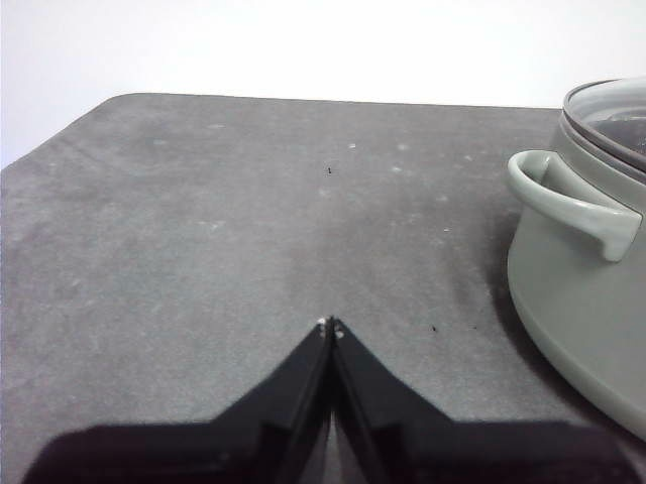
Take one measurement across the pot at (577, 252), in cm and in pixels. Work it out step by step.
Real span: about 18.4 cm
Edge pixels: (576, 89), (576, 387)
Apparent span = 387 - 89 = 298 px
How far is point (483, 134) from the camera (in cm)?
63.6
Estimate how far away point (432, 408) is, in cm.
8.3
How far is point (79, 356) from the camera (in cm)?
27.8
